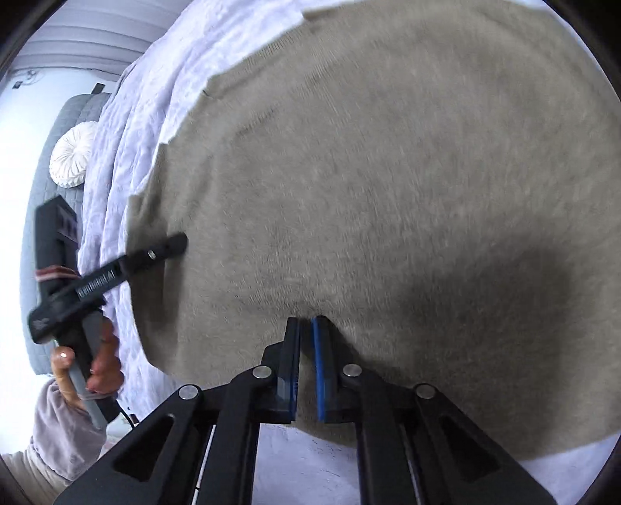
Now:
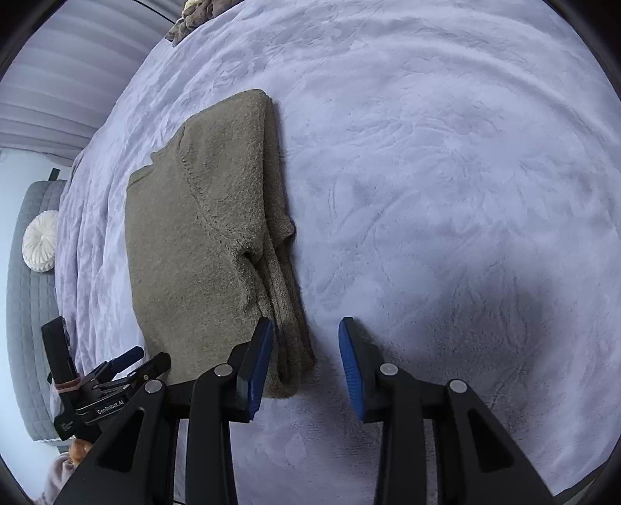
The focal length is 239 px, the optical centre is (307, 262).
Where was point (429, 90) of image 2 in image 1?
out of view
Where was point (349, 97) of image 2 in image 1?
out of view
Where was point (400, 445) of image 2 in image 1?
on the gripper
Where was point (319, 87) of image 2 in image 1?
out of view
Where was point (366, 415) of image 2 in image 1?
on the gripper
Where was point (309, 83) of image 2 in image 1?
out of view
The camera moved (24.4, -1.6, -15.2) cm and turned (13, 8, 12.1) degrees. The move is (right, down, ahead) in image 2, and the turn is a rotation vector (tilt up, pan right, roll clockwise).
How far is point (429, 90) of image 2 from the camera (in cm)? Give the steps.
In image 1: out of view, so can't triangulate
Depth ≈ 10.9 cm
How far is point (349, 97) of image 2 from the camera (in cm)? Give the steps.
In image 1: out of view, so can't triangulate
Depth ≈ 13.8 cm
